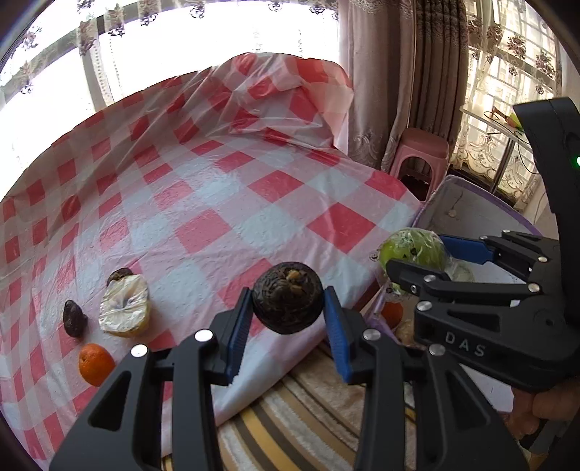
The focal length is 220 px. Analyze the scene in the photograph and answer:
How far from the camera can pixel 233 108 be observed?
1.297ft

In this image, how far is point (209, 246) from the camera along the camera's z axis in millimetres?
224

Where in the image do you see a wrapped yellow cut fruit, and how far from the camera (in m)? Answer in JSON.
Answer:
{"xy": [125, 307], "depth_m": 0.147}

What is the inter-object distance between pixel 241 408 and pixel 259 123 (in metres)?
0.431

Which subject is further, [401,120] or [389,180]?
[401,120]

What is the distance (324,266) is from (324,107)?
0.290m

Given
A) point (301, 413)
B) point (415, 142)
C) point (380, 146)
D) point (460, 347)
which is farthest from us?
point (380, 146)

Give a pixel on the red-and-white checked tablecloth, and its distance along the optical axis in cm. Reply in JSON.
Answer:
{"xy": [225, 203], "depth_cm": 27.0}

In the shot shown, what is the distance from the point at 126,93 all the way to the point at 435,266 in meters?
0.761

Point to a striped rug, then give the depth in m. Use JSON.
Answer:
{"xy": [290, 427], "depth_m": 0.110}

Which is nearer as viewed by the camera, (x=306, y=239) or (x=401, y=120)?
(x=306, y=239)

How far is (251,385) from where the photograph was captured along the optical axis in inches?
5.24

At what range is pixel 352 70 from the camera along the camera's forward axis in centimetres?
75.2

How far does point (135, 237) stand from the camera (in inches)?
9.64

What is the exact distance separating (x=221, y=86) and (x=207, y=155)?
0.179 metres

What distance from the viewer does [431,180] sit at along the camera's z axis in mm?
960

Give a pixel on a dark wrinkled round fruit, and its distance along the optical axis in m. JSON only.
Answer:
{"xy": [288, 303], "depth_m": 0.105}

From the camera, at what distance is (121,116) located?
0.370 metres

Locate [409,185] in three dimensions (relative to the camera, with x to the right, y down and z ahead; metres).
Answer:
(0.830, -0.368, 1.347)

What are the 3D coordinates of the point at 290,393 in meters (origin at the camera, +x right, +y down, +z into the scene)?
(0.002, 0.112, 0.134)

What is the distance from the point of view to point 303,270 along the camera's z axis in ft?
0.389
